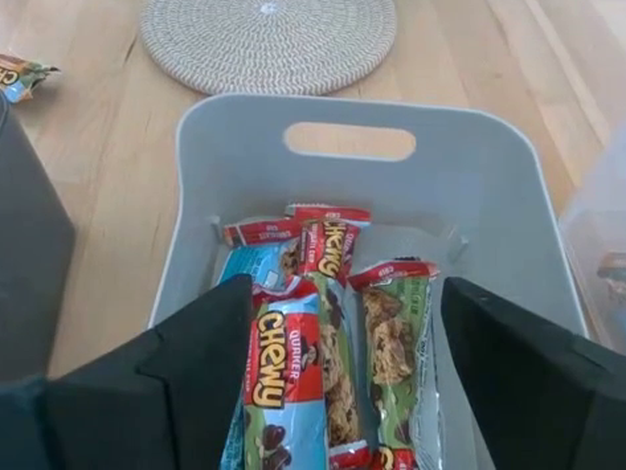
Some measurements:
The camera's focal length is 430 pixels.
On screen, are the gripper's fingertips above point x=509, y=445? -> Yes
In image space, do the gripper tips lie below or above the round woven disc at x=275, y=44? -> Below
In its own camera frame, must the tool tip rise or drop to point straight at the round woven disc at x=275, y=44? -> Up
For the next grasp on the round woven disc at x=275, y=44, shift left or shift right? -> Left
